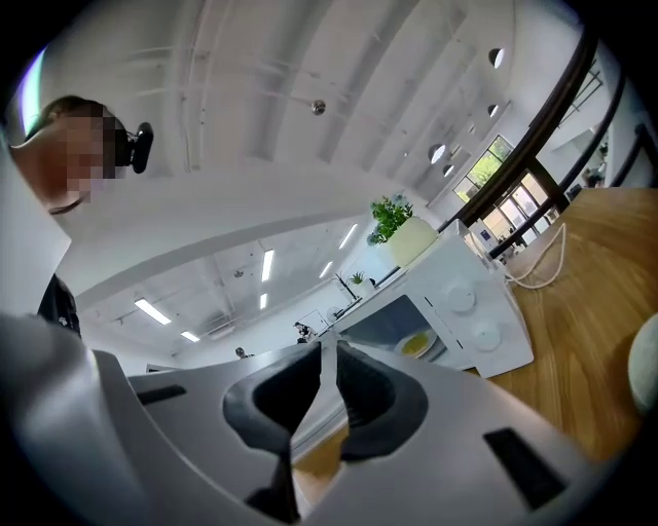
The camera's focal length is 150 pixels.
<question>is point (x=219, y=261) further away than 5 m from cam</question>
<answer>No.</answer>
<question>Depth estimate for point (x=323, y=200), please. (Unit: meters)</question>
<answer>2.2</answer>
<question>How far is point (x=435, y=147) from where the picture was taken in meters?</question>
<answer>2.5</answer>
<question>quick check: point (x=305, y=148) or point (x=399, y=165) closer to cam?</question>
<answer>point (x=305, y=148)</answer>
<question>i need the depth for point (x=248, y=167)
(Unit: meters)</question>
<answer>1.9</answer>
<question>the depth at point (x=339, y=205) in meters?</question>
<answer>2.3</answer>
